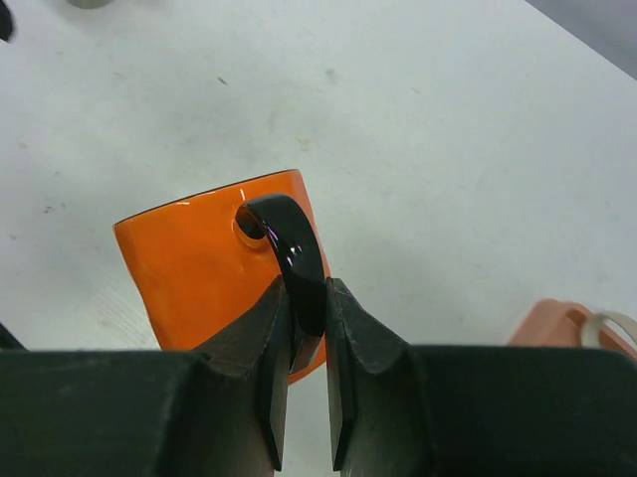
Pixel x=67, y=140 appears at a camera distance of 43 cm.
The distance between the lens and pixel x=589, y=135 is 46 cm.
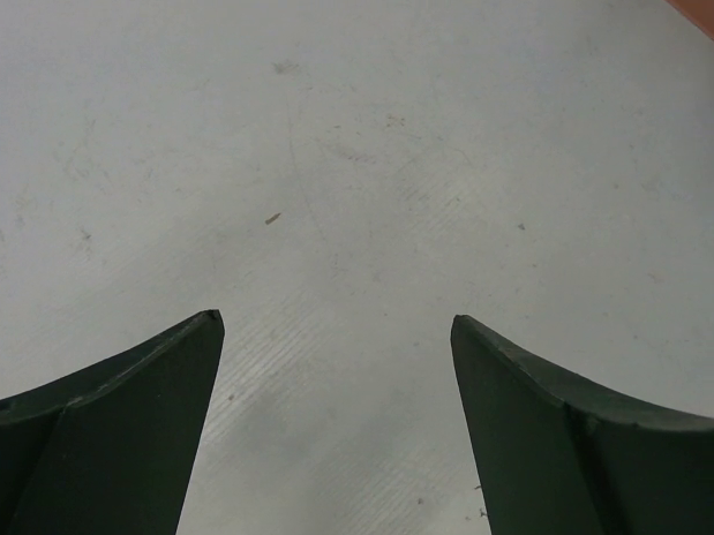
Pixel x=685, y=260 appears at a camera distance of 35 cm.
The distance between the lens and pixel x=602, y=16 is 42 cm.
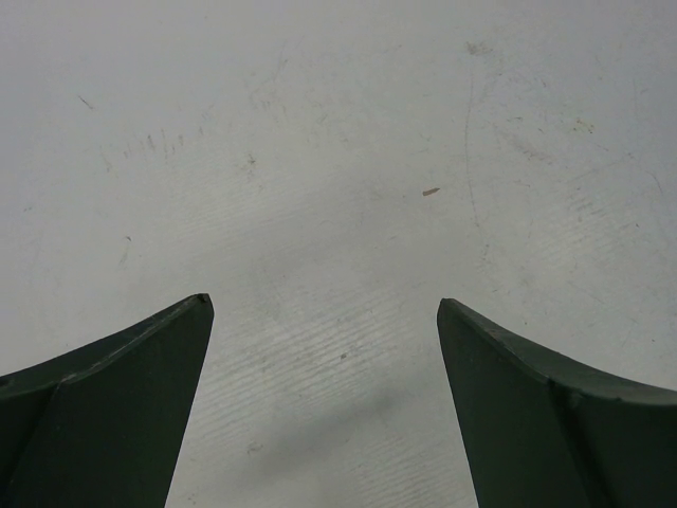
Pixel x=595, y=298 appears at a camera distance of 26 cm.
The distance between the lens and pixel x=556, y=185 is 28 cm.
